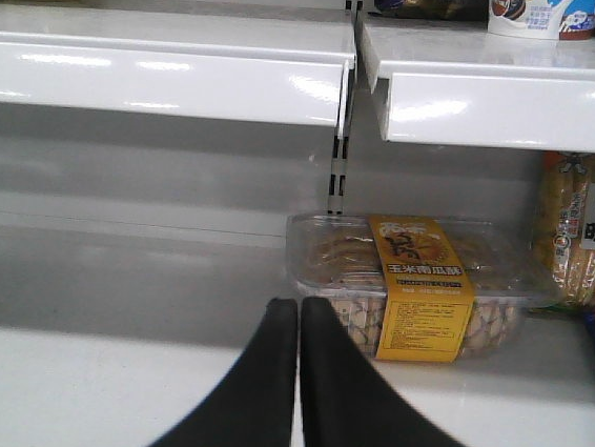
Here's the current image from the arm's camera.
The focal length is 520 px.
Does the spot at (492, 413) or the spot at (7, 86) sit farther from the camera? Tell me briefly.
The spot at (492, 413) is further.
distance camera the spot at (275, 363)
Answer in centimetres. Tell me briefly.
I'd say 8.7 centimetres.
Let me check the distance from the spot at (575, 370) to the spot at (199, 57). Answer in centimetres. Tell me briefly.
Around 45.2 centimetres, point to point.
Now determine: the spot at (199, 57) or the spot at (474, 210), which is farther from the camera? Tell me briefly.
Farther: the spot at (474, 210)
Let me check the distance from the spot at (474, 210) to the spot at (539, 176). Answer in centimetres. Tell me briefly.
Estimated: 8.2 centimetres.
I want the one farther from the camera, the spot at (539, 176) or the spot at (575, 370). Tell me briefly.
The spot at (539, 176), by depth.
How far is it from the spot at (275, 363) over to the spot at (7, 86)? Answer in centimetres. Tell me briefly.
They're about 22.8 centimetres apart.
